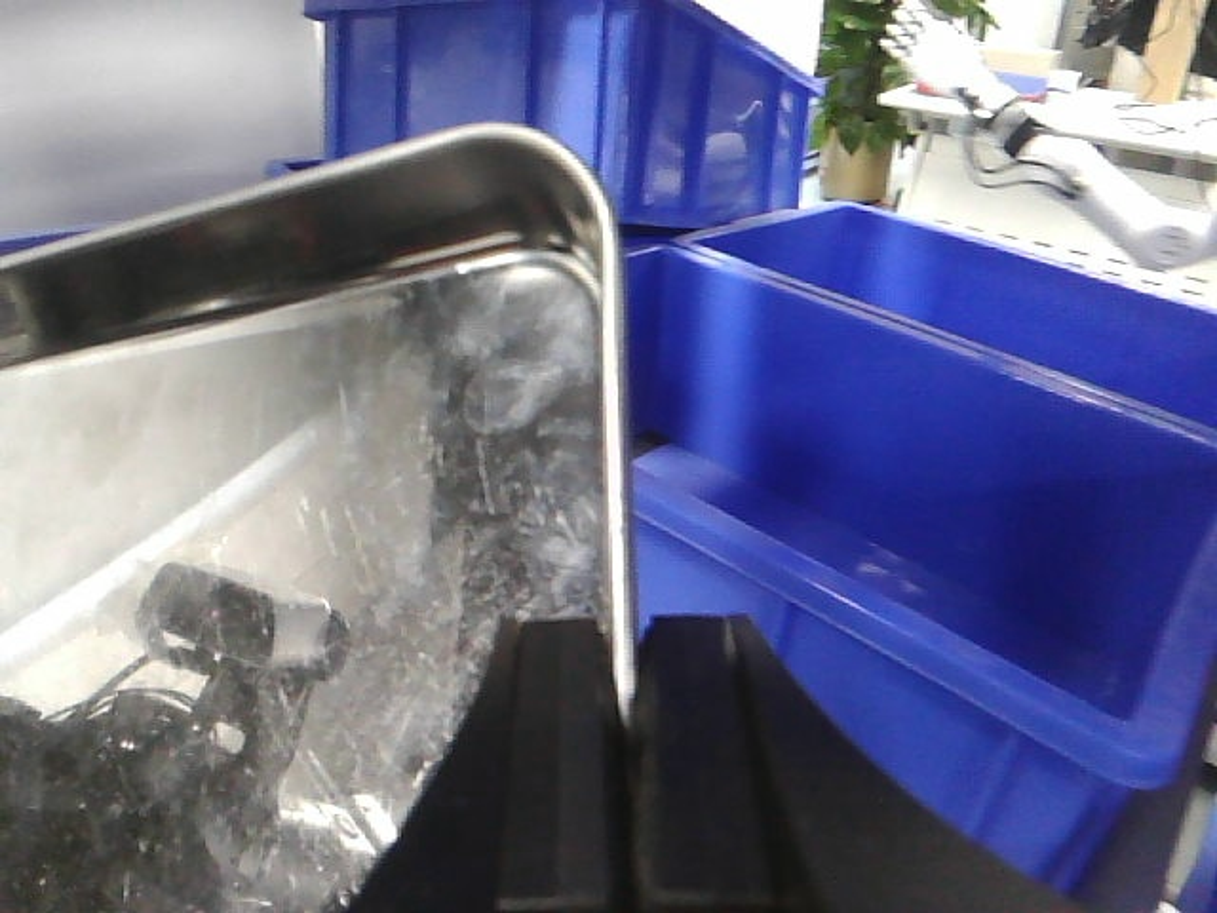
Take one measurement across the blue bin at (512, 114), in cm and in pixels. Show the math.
Actual size ~ 47.1 cm
Edges: (328, 114), (809, 114)
Size in pixels = 809 - 328 = 481 px
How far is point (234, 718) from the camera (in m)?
0.179
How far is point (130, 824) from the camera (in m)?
0.186
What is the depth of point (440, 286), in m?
0.192
